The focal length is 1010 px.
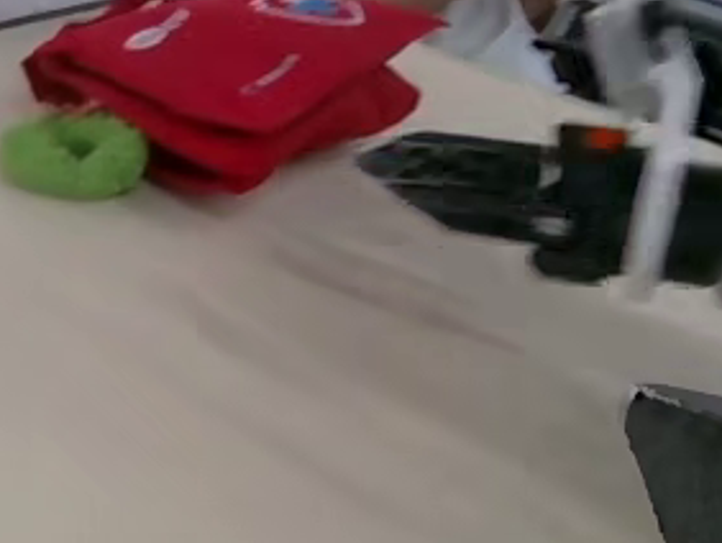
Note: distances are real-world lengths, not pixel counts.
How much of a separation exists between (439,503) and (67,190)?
22.5cm

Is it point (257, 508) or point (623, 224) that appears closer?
point (257, 508)

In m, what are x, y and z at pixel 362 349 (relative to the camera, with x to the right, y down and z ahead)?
(0.000, 0.032, 0.405)

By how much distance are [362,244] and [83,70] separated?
0.166 metres

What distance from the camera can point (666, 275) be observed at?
0.408 metres

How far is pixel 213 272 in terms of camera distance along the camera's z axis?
0.425 metres

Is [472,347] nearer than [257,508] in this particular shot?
No

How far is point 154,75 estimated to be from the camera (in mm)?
488

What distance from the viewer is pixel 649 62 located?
1.341 ft

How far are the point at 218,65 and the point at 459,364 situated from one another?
19.6 cm

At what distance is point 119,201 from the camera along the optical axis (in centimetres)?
46.2

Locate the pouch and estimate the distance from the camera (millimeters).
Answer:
(236, 70), 501 millimeters

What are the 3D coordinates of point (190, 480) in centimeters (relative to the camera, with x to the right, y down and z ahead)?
(-5.3, 6.6, 30.8)

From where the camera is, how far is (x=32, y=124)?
47.1 centimetres

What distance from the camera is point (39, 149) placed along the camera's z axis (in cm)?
45.7

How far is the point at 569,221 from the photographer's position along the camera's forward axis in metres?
0.409

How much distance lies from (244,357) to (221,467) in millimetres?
65
